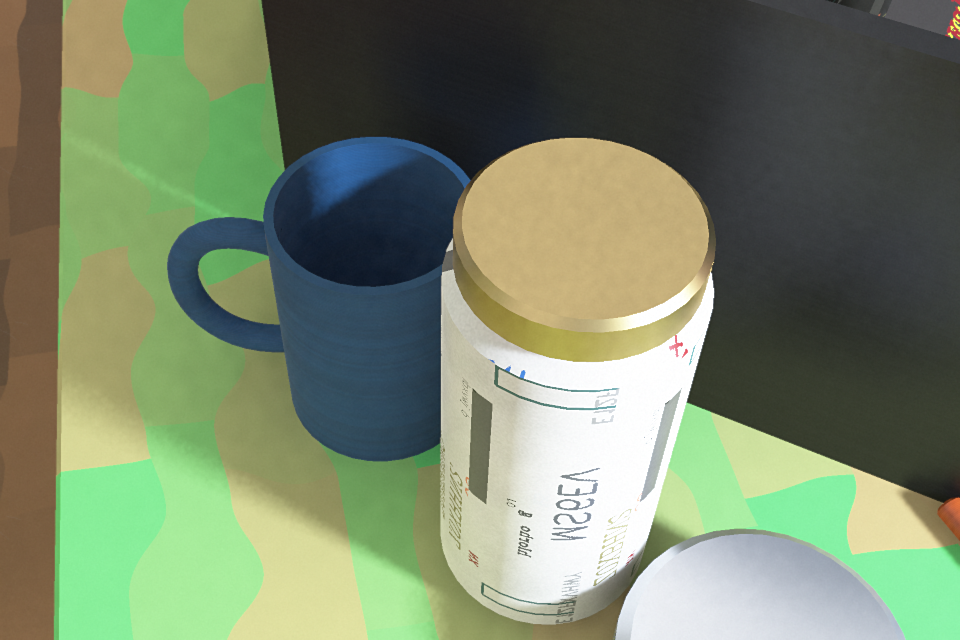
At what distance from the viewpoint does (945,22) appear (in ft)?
1.250

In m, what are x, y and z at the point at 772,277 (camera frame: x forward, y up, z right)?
(0.370, 0.013, 0.090)

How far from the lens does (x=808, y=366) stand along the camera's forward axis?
1.287 feet

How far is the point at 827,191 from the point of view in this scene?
0.337 metres

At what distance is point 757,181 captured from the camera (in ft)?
1.134

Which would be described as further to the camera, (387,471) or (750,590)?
(387,471)

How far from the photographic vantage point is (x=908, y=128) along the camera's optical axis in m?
0.311

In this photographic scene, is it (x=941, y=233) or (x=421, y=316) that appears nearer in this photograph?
(x=941, y=233)

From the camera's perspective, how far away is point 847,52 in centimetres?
30.3

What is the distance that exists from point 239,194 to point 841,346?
0.810 ft

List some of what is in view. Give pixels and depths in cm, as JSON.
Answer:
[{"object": "mug", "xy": [333, 328], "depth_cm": 36.0}]

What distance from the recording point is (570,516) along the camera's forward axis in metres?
0.321

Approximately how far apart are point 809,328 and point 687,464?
0.069m

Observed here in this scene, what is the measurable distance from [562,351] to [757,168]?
10.7 cm

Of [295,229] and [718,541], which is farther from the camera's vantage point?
[295,229]

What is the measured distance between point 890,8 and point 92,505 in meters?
0.301

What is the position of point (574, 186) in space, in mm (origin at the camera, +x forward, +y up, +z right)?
(288, 32, 22)

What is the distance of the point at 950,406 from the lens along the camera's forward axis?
0.377 meters
